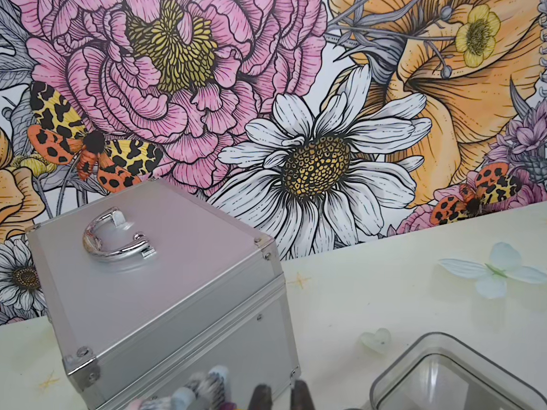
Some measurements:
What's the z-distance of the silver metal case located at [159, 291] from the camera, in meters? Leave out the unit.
0.231
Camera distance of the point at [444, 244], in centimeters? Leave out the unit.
47.0
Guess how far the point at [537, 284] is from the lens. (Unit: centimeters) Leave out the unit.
37.6
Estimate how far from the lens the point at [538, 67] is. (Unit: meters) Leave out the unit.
0.447
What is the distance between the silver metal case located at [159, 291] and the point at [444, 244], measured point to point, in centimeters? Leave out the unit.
41.0
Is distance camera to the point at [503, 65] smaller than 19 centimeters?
nope
